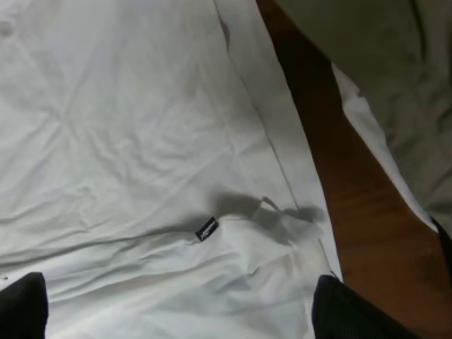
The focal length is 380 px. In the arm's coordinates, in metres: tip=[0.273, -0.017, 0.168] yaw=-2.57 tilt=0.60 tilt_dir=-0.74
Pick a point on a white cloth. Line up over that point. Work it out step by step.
White cloth: at (38, 127)
Where the gripper would land: (224, 251)
Error right in the picture ≈ -0.150 m
Error up in the picture ≈ 0.098 m
Picture right, in the arm's axes = (cos(yaw), sin(yaw)) = (cos(-2.57), sin(-2.57)) = (-0.841, -0.541)
Picture up, in the arm's axes = (-sin(yaw), cos(yaw)) = (0.541, -0.841)
Move = error right × picture right + error up × picture up = -0.150 × (-0.841, -0.541) + 0.098 × (0.541, -0.841) = (0.179, -0.001) m
Goal = tip + move = (0.273, -0.017) + (0.179, -0.001) = (0.452, -0.018) m
Distance to move = √(0.179² + (-0.001)²) = 0.179 m
Lined up already (within 0.02 m)? 0.179 ≥ 0.02, so no
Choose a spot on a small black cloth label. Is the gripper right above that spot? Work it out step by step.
Small black cloth label: at (204, 232)
Where the gripper would land: (224, 251)
Error right in the picture ≈ -0.014 m
Error up in the picture ≈ 0.014 m
Picture right, in the arm's axes = (cos(yaw), sin(yaw)) = (cos(-2.57), sin(-2.57)) = (-0.841, -0.541)
Picture up, in the arm's axes = (-sin(yaw), cos(yaw)) = (0.541, -0.841)
Move = error right × picture right + error up × picture up = -0.014 × (-0.841, -0.541) + 0.014 × (0.541, -0.841) = (0.019, -0.004) m
Goal = tip + move = (0.273, -0.017) + (0.019, -0.004) = (0.292, -0.021) m
Distance to move = √(0.019² + (-0.004)²) = 0.019 m
Lined up (within 0.02 m)? 0.019 < 0.02, so yes
